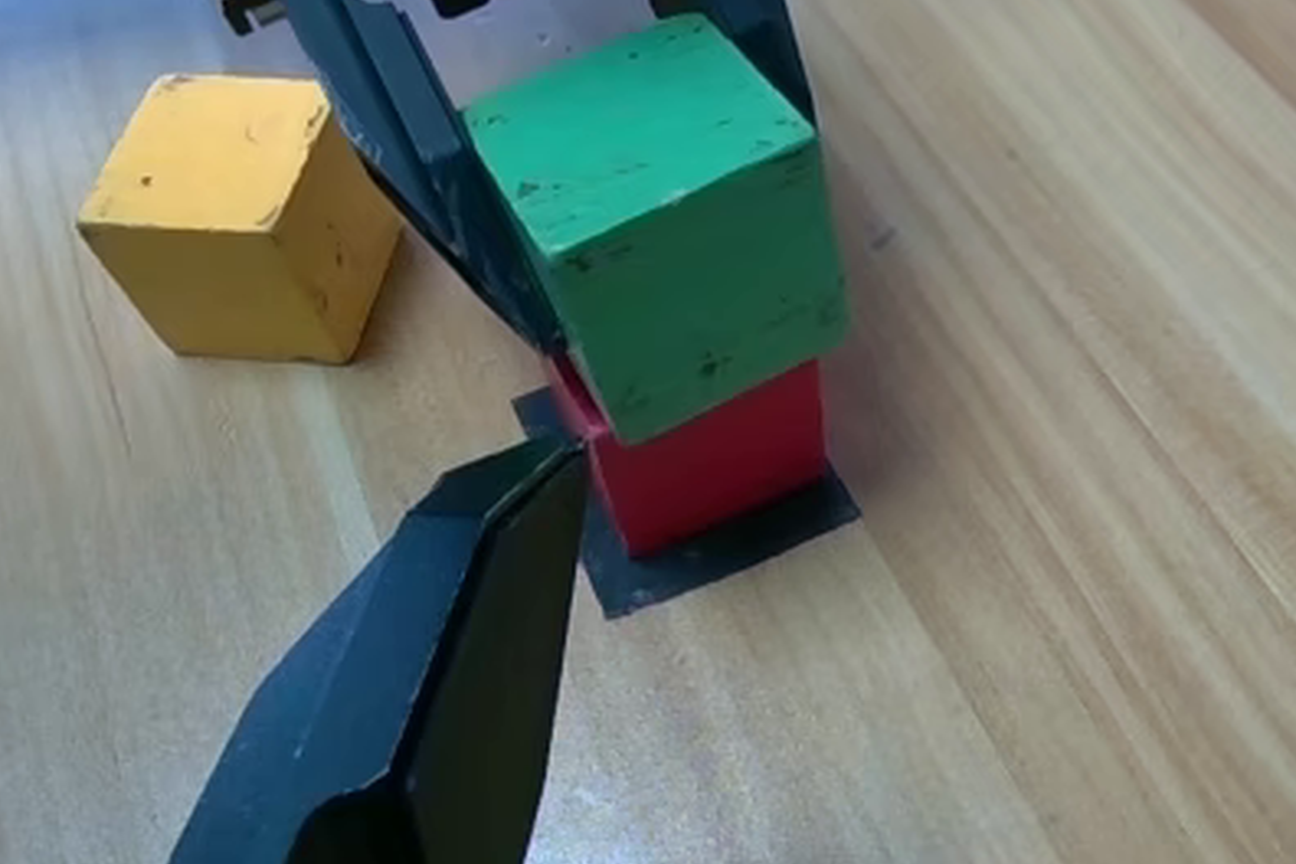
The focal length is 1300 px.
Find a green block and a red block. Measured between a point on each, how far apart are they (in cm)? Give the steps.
Green block: at (649, 217), depth ≈ 16.8 cm
Red block: at (708, 453), depth ≈ 21.9 cm
Offset in the image plane ≈ 3.2 cm
Depth offset = 21.9 - 16.8 = 5.1 cm
Total distance = sqrt(offset in the image plane^2 + depth offset^2) = sqrt(3.2^2 + 5.1^2) = 6.0 cm
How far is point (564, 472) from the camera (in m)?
0.11
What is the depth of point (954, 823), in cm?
20.5
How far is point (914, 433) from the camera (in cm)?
24.8
